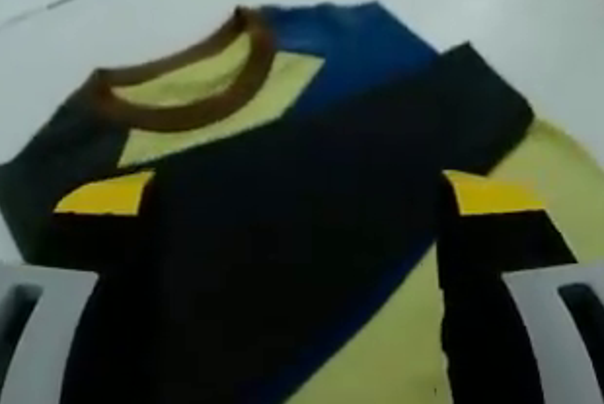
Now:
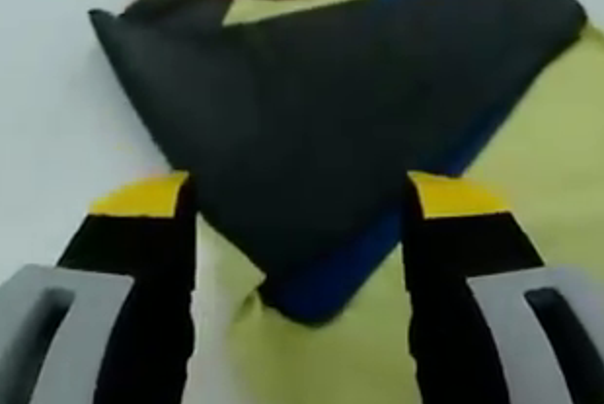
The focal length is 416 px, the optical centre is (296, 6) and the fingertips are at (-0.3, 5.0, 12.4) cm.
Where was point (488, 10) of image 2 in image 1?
[419, 118]
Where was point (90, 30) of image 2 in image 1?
out of view
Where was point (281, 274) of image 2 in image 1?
out of view
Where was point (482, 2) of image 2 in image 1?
[412, 109]
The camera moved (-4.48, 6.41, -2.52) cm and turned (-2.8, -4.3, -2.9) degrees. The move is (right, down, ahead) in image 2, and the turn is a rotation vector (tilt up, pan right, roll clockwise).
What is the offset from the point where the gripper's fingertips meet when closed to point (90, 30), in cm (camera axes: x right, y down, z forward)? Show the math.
Same point in image 1: out of view, so can't triangulate
Estimated depth: about 23.3 cm
Right of the camera: about -12.7 cm
Down from the camera: about 1.4 cm
From the fingertips = (right, down, depth) - fingertips = (-12.7, 1.4, 23.3) - (-0.3, 5.0, 12.4) = (-12.4, -3.6, 10.9) cm
Between the fingers? no
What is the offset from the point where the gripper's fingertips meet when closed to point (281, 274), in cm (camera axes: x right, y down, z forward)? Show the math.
Same point in image 1: out of view, so can't triangulate
Estimated depth: about 14.0 cm
Right of the camera: about -0.6 cm
Down from the camera: about 10.6 cm
From the fingertips = (right, down, depth) - fingertips = (-0.6, 10.6, 14.0) - (-0.3, 5.0, 12.4) = (-0.3, 5.6, 1.6) cm
Between the fingers? no
